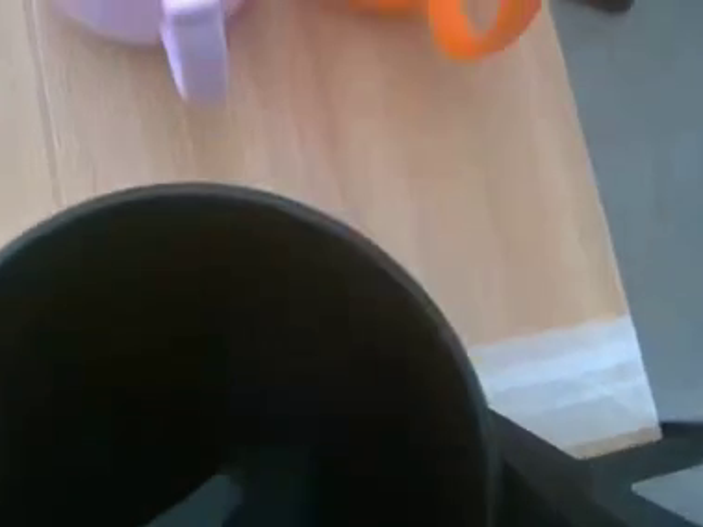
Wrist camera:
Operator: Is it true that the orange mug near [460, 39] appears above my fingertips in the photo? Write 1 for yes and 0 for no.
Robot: 1.
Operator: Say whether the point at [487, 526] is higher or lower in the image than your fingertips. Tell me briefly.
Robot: The point at [487, 526] is lower in the image.
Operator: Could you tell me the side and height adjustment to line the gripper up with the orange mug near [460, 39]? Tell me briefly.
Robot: The offset is 3.7 centimetres right and 7.7 centimetres up.
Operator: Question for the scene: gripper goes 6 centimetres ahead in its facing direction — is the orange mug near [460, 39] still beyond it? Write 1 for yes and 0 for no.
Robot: 1
